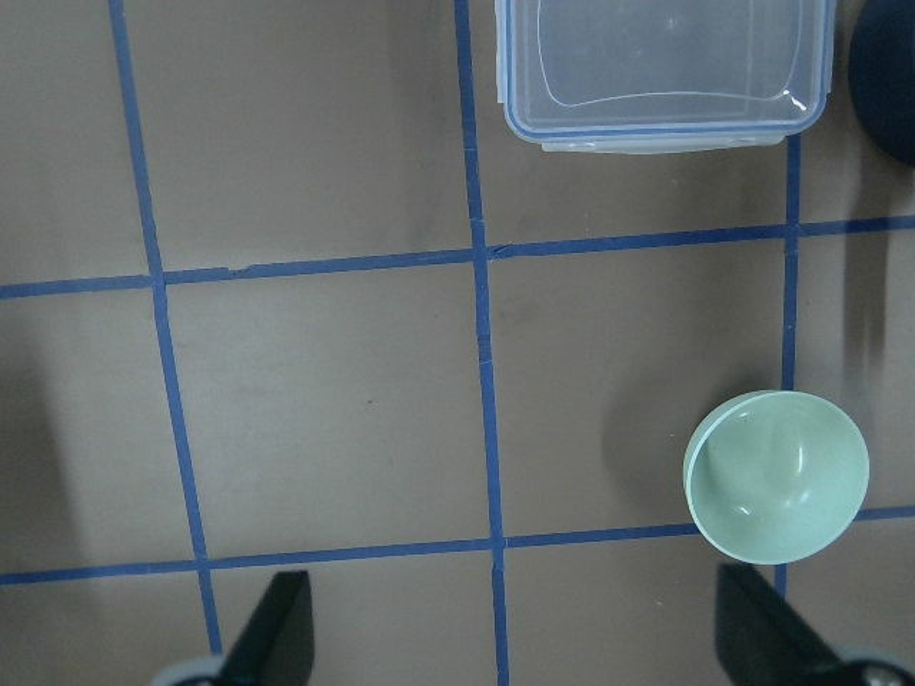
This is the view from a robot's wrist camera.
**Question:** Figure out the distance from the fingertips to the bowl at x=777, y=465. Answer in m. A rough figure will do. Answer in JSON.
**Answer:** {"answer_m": 0.45}

